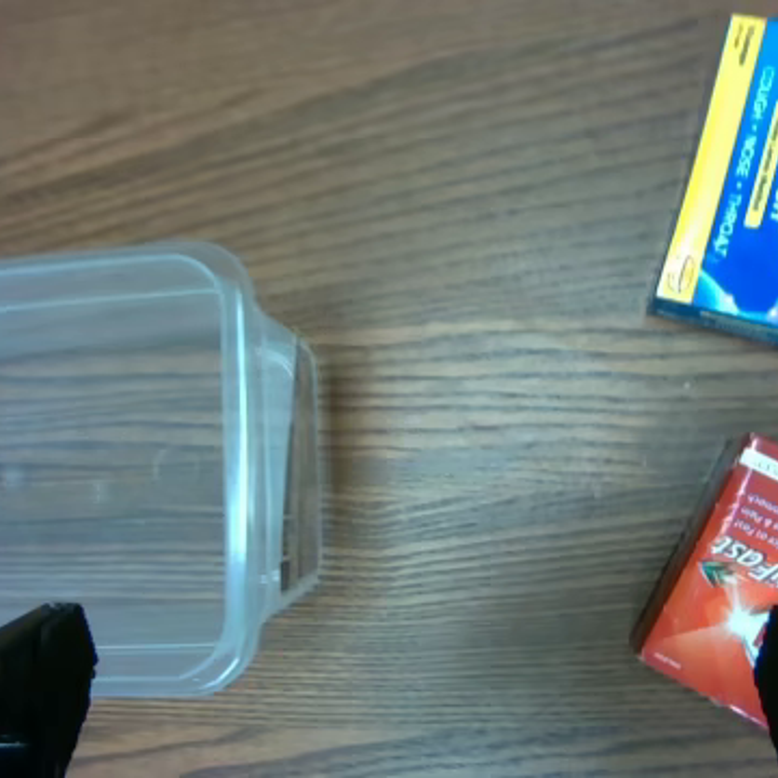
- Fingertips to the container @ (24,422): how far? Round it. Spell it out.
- Thirty centimetres.
